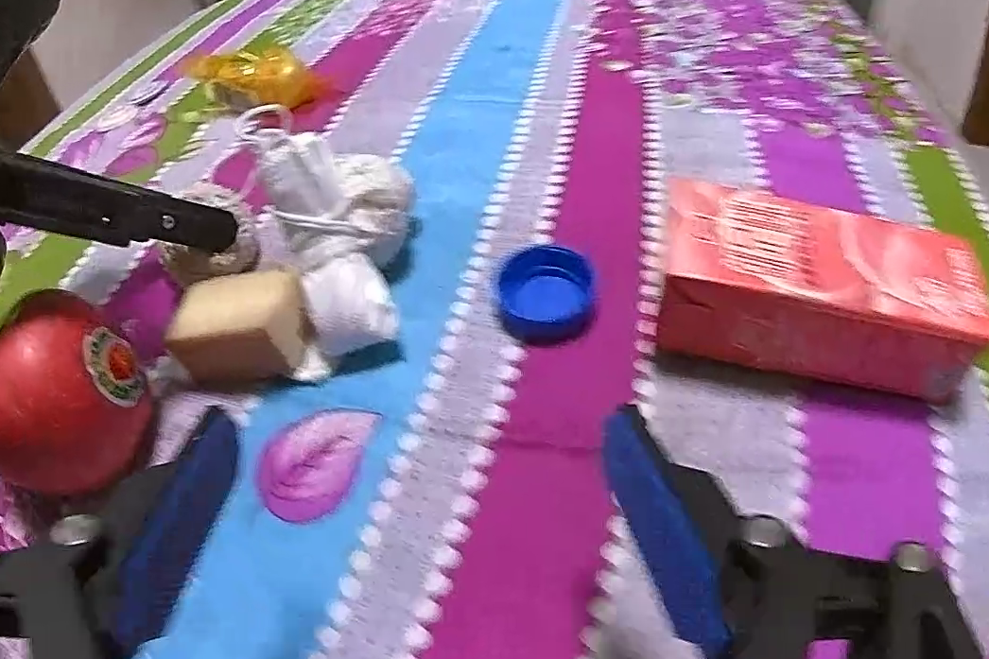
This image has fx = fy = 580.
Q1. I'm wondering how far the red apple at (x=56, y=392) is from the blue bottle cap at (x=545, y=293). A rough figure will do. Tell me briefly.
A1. Around 18 cm.

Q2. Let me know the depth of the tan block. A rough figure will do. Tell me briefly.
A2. Around 20 cm.

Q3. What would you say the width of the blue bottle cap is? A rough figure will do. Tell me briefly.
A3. Probably around 4 cm.

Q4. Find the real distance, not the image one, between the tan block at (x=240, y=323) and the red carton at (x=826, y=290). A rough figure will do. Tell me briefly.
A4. They're about 20 cm apart.

